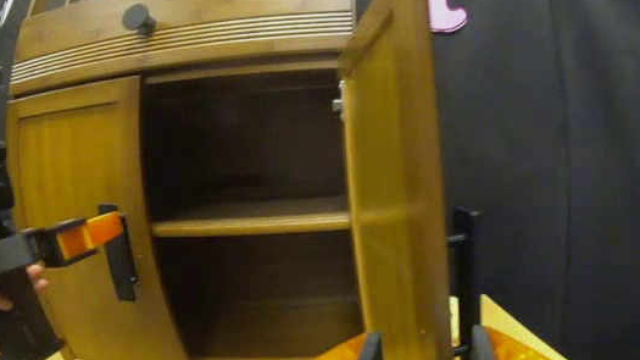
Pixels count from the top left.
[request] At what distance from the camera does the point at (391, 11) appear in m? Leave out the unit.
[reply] 0.211
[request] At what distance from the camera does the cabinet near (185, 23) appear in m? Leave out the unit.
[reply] 0.472
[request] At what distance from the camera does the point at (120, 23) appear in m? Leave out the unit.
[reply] 0.480
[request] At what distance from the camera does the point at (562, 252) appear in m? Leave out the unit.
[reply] 0.914
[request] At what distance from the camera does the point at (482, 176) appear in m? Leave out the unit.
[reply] 0.963
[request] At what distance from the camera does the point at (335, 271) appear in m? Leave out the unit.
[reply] 0.839
